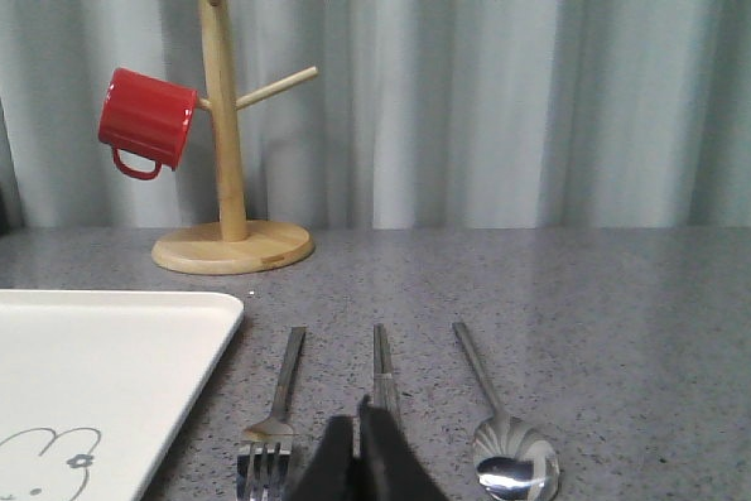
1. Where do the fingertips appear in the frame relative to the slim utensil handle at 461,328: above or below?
below
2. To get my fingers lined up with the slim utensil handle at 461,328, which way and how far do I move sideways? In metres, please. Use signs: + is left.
-0.070
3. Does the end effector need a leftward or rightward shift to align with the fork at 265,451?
left
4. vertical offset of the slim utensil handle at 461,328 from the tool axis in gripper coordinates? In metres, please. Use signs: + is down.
0.101
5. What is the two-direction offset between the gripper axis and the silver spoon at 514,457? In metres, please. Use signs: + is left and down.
(-0.069, 0.095)
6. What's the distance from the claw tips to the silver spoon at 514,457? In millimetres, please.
178
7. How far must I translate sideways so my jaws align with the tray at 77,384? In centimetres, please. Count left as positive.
15.8
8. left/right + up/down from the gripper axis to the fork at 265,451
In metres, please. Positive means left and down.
(0.040, 0.088)
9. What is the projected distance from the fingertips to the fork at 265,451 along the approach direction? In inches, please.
5.0
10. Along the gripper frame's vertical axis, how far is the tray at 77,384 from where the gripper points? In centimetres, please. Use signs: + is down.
10.3
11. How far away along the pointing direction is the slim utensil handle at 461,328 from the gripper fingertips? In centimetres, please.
28.4
